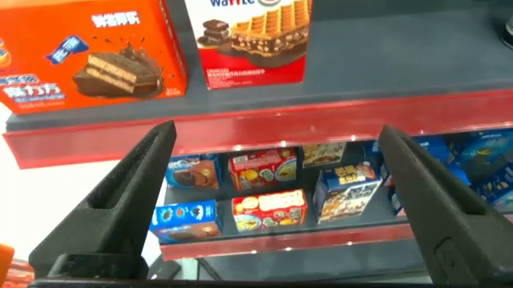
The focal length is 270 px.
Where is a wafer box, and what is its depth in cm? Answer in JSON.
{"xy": [252, 36], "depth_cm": 21.5}
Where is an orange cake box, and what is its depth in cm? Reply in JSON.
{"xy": [87, 55], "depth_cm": 21.3}
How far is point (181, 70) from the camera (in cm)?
24.7
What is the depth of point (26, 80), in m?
0.228
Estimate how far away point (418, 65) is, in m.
0.278
